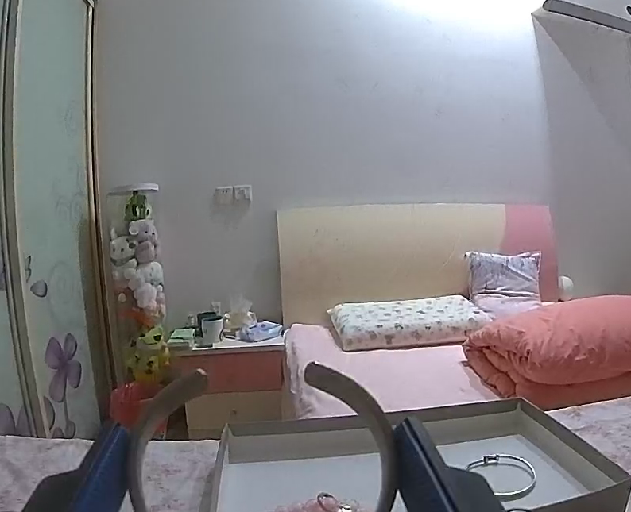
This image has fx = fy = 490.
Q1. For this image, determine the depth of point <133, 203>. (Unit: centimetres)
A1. Roughly 214.8 centimetres from the viewpoint.

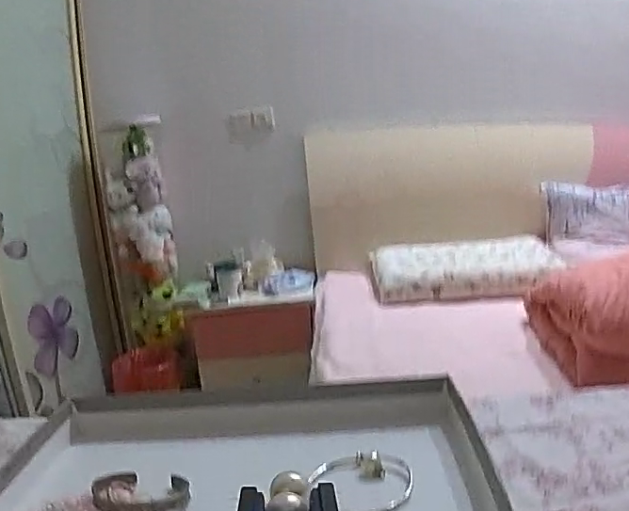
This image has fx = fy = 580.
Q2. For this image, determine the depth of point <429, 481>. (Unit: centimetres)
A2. Roughly 36.2 centimetres from the viewpoint.

